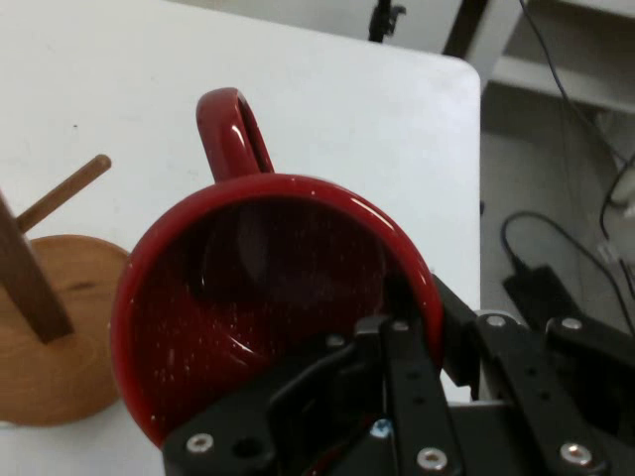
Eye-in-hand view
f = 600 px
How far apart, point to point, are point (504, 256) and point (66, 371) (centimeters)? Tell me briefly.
Just about 87.8cm.
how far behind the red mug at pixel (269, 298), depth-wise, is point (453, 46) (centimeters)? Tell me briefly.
Something like 100.0cm.
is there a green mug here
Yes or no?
no
